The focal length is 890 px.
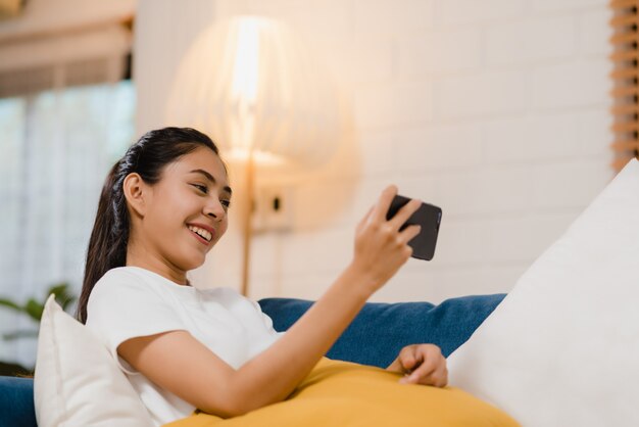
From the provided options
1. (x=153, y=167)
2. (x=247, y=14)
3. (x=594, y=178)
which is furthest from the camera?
(x=247, y=14)

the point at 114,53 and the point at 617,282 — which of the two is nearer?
the point at 617,282

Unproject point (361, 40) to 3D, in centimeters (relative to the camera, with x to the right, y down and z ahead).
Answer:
(12, -50, 256)

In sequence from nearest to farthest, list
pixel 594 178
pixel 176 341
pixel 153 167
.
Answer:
pixel 176 341 → pixel 153 167 → pixel 594 178

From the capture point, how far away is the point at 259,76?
7.75 ft

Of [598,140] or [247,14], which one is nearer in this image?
[598,140]

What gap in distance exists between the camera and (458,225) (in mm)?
2363

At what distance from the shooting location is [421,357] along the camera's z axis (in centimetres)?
127

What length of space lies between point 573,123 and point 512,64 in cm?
23

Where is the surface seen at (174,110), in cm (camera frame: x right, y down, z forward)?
(-40, -28, 245)

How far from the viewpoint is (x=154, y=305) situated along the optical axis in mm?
1265

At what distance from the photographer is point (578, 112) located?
2.29 meters

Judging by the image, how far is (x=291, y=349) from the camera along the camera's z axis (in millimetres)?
1126

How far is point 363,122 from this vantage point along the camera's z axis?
8.26 feet

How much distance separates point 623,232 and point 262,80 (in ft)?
4.02

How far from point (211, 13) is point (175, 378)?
1783 mm

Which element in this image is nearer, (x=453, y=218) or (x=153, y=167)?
(x=153, y=167)

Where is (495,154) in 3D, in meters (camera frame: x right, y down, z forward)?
(0.47, -0.16, 2.36)

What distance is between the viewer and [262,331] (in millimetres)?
1447

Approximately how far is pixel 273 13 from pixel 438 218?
1671 mm

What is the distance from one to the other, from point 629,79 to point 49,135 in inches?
104

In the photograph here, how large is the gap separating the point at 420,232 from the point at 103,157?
9.69 ft

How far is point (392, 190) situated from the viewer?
1.06 m
